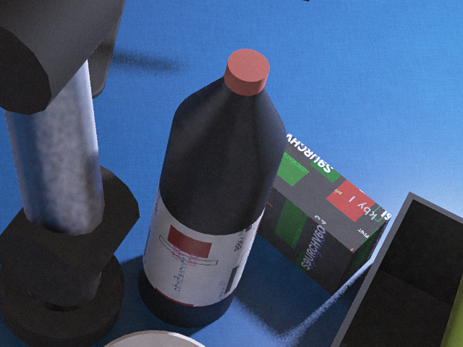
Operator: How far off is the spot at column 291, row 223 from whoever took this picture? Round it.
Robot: It's 112 centimetres away.
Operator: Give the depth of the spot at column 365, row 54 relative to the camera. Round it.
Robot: About 132 centimetres from the camera.
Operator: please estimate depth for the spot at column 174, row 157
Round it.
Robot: Somewhere near 93 centimetres.
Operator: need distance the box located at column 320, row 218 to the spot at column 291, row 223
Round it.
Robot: Looks like 3 centimetres.
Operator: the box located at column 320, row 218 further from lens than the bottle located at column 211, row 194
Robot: yes
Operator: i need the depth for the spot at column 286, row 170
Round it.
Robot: I'd estimate 112 centimetres.
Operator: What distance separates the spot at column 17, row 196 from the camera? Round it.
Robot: Maybe 115 centimetres.
